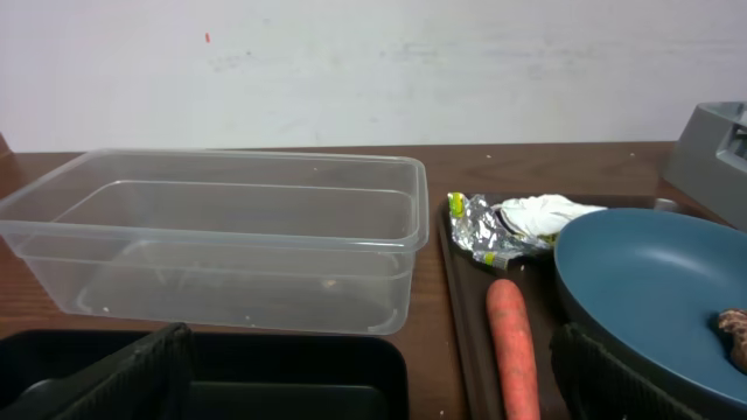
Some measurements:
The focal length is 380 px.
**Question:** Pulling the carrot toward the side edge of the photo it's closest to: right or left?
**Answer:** Right

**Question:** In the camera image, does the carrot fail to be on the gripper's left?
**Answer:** Yes

